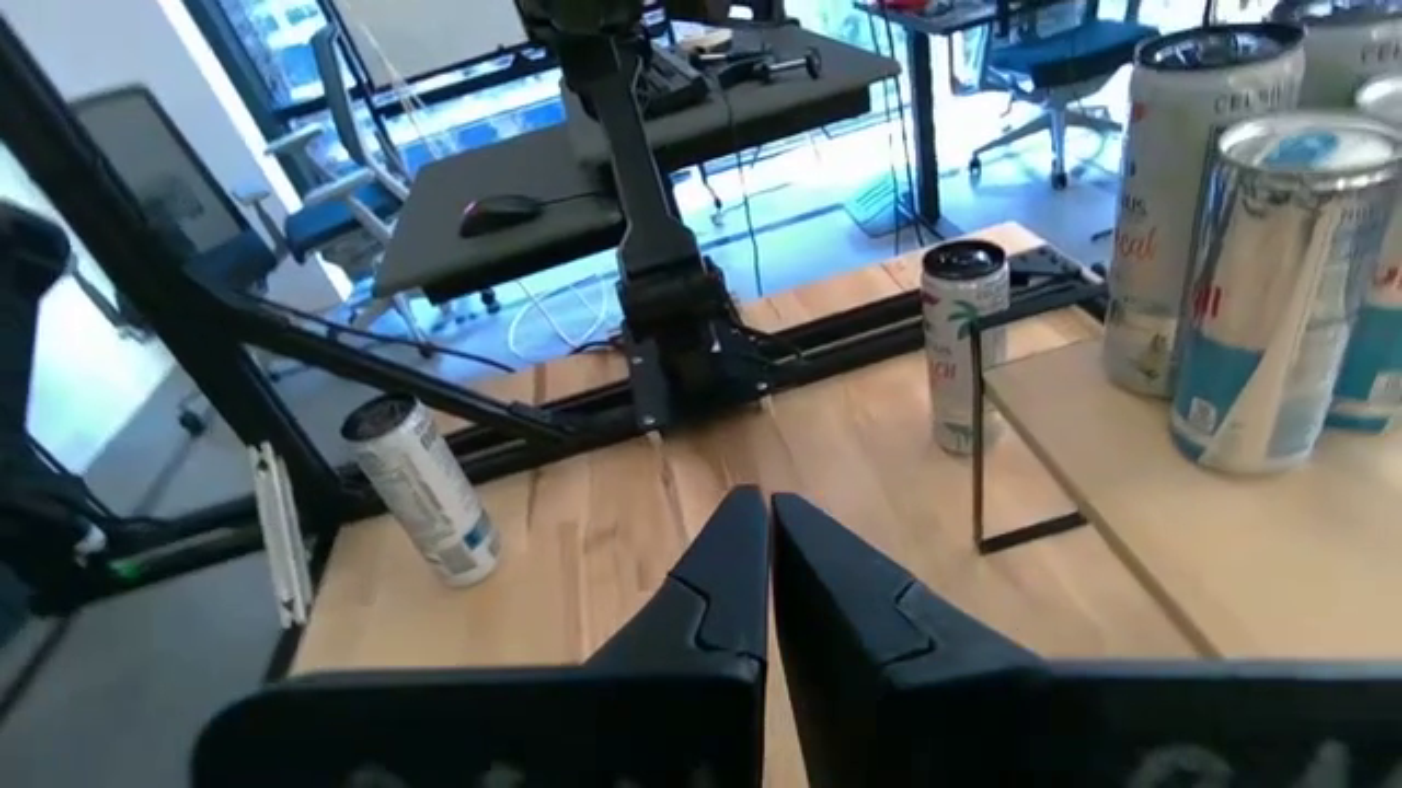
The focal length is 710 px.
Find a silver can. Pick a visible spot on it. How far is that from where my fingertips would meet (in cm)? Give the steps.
Where the fingertips would meet: pixel (784, 513), depth ≈ 10.9 cm
Silver can: pixel (406, 460), depth ≈ 48.3 cm
Forward = object depth − fingertip depth = 48.3 − 10.9 = 37.4 cm
Right of the fingertips ≈ -22.1 cm
Down from the fingertips ≈ 2.8 cm
Distance = √(forward² + right² + down²) = √(37.4² + (-22.1)² + 2.8²) = 43.5 cm
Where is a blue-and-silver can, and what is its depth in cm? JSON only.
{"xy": [1302, 193], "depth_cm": 23.1}
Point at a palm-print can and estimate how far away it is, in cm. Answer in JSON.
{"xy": [967, 292], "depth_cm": 46.5}
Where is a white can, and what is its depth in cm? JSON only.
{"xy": [1346, 42], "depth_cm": 26.0}
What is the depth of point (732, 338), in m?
0.692
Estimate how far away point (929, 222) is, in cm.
265.4
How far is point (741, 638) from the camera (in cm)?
6.2
